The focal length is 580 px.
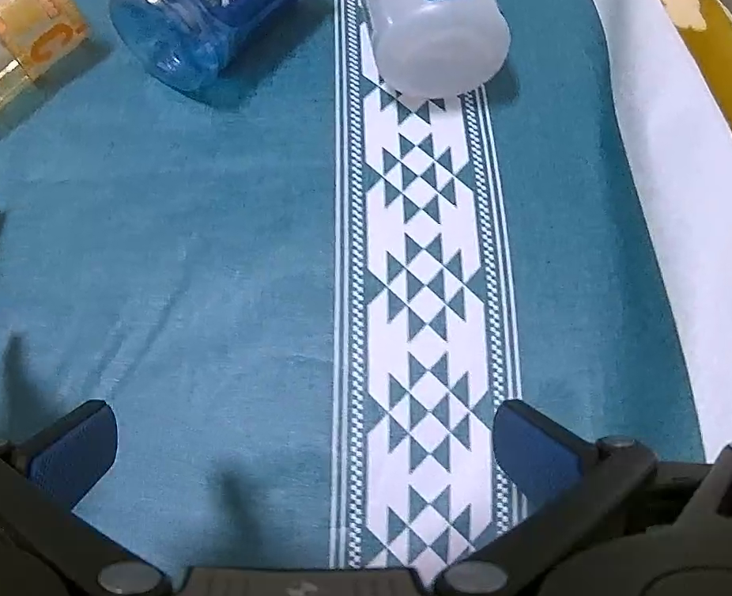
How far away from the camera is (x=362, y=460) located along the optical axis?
0.698 ft

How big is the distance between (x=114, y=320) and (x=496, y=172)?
0.580 feet

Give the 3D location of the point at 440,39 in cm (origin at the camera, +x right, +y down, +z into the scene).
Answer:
(3.2, -10.4, 22.4)

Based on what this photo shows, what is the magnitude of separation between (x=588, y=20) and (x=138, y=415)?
0.295 metres

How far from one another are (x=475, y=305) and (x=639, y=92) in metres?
0.112

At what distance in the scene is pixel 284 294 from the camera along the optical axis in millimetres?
235

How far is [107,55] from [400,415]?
0.243 m

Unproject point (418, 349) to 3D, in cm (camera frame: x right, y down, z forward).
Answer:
(2.0, 2.0, 22.6)

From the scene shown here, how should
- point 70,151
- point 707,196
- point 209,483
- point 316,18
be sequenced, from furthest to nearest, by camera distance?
point 316,18, point 70,151, point 209,483, point 707,196

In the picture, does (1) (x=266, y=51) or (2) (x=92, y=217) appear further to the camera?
(1) (x=266, y=51)

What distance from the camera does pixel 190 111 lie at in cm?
26.7

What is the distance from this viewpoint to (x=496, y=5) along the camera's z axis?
22.0 centimetres

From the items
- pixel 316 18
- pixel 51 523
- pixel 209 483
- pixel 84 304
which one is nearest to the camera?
pixel 51 523

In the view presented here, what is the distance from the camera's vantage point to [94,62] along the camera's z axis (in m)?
0.281

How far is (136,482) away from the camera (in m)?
0.210

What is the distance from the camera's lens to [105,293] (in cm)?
23.7

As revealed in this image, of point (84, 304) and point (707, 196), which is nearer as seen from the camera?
point (707, 196)

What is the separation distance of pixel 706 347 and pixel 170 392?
19.7 cm

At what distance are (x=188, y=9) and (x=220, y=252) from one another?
0.106 m

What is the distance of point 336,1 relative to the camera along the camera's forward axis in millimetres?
289

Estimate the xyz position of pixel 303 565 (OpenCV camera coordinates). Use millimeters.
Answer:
(-21, 98, 200)

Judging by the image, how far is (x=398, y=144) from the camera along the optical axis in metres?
0.257

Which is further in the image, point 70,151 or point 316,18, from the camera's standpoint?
point 316,18
